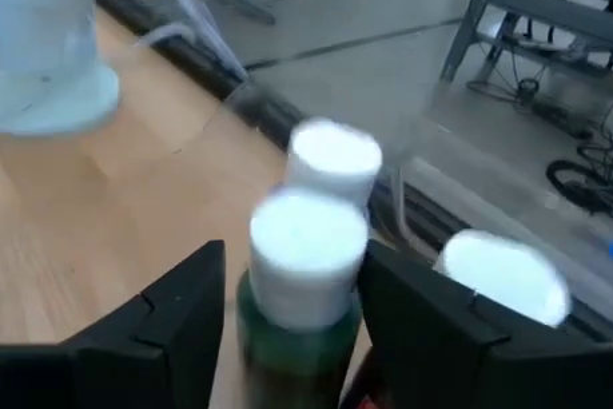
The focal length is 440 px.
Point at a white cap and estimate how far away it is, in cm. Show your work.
Location: (309, 226)
Endpoints: (281, 327), (319, 194)
Apparent size = √((319 − 281)² + (327 − 194)²) = 138 px
True size ≈ 3.1 cm
Distance from the camera = focal length × true size ÷ apparent size = 440 × 3.1 ÷ 138 = 9.9 cm
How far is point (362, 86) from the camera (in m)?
2.096
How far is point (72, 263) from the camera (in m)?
0.215
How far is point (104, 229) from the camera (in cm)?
23.4
